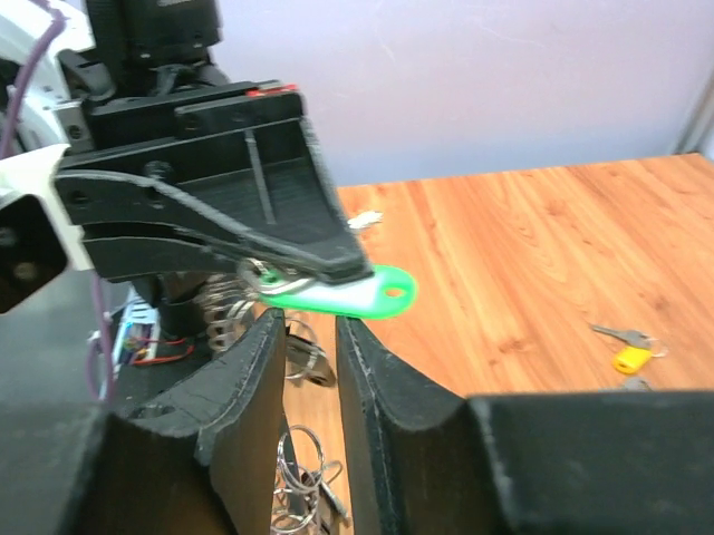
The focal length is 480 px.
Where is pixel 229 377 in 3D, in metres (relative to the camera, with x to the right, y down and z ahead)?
(-0.024, 0.021, 0.090)

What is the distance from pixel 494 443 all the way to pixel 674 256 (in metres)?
0.679

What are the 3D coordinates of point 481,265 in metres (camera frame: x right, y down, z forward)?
(0.148, -0.002, 0.591)

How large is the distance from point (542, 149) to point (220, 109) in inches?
27.97

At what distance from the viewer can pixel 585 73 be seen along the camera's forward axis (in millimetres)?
714

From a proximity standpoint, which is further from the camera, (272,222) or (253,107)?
(253,107)

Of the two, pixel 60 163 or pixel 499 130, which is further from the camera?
pixel 499 130

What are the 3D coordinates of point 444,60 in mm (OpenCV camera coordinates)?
(119, -285, 667)

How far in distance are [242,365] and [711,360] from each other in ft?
1.777

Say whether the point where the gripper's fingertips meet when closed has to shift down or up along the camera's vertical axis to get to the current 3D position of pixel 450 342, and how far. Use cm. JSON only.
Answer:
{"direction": "down", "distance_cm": 6.0}

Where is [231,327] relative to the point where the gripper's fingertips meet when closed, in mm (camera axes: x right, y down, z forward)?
(-116, 47, 355)

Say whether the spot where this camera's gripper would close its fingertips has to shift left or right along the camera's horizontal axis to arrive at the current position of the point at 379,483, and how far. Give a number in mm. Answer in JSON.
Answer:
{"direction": "right", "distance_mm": 22}

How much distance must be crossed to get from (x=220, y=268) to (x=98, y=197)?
0.172 ft

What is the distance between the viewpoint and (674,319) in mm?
529

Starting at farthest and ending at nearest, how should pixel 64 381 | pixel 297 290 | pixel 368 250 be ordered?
pixel 368 250 → pixel 64 381 → pixel 297 290

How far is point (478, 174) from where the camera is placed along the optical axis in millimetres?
745

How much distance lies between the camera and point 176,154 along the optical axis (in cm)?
17.8

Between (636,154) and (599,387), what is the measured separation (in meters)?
0.519

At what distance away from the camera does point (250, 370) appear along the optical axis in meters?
0.094

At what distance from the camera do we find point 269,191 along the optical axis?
17.5 cm

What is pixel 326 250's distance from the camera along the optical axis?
5.67 inches

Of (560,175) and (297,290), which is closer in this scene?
(297,290)

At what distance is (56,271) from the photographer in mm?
204

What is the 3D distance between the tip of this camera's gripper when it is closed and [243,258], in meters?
0.031

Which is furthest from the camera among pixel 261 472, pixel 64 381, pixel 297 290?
pixel 64 381

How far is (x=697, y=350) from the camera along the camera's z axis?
499mm

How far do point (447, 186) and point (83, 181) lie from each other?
0.607 meters
